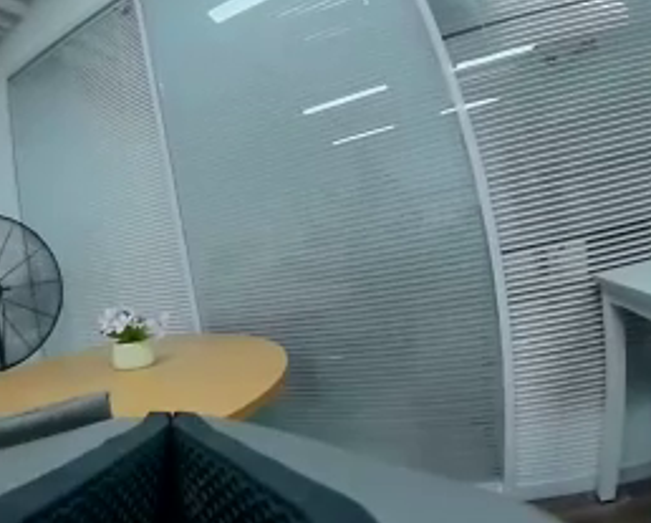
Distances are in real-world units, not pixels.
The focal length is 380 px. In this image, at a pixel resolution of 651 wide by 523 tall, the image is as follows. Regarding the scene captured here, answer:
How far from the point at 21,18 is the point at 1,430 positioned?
8.541ft

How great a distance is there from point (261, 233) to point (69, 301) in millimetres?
1106

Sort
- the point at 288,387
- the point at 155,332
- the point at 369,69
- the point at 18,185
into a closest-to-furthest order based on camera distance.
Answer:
the point at 155,332 < the point at 369,69 < the point at 288,387 < the point at 18,185

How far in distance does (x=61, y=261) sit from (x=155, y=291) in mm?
617

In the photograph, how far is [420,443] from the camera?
4.535 ft

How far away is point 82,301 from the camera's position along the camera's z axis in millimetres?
1603

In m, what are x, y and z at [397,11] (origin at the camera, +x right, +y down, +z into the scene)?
(0.305, -0.847, 1.242)

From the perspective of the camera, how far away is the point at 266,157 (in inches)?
54.11

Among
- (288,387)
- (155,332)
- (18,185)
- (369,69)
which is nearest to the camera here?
(155,332)

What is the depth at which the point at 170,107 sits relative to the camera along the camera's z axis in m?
1.418

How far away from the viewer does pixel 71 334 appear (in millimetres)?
1637

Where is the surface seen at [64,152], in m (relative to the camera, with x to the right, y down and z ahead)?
(-1.276, -0.554, 1.541)

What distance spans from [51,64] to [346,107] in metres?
1.600

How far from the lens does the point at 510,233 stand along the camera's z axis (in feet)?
4.147

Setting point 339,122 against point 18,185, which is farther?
point 18,185

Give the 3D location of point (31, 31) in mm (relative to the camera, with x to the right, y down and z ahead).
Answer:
(-1591, -1371, 1503)

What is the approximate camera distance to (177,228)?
146.2cm

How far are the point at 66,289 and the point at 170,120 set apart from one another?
1.033m

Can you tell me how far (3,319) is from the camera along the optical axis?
1.373m

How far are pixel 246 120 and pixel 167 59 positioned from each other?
487 millimetres

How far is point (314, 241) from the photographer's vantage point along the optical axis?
137.7 centimetres

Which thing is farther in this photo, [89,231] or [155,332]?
[89,231]

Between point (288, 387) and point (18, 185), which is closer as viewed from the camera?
point (288, 387)
